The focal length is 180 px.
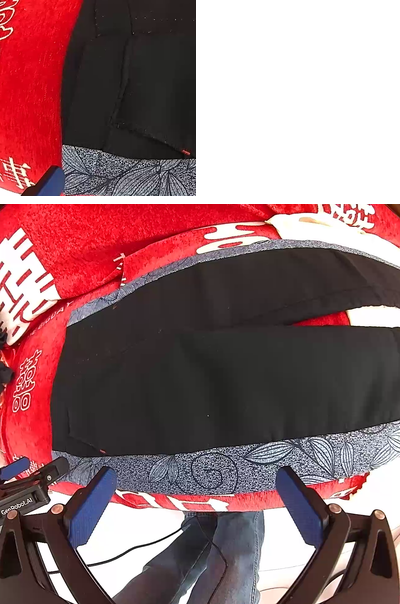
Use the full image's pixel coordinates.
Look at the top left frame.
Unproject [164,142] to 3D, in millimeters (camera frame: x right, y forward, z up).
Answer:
(62, 160, -43)

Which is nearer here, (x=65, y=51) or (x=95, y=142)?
(x=95, y=142)

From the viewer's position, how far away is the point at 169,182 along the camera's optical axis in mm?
153

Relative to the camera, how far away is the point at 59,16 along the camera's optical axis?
0.775ft

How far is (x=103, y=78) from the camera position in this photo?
17.9 centimetres

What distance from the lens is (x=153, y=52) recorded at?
0.565ft

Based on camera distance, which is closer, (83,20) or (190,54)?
(190,54)

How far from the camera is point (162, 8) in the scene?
190 millimetres

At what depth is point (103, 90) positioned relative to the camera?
0.177 meters

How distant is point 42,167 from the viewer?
214 mm

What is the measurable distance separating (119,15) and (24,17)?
0.159 m

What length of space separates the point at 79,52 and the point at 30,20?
12.4 centimetres

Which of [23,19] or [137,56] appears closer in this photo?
[137,56]

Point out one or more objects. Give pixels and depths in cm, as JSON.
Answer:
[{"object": "red blanket", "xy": [14, 102], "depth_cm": 22.8}]

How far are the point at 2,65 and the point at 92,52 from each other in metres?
0.149

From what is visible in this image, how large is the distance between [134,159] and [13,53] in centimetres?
21.8

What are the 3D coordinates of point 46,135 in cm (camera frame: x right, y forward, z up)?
(-6.3, 21.1, -4.3)

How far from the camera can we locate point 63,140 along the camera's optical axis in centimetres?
18.1
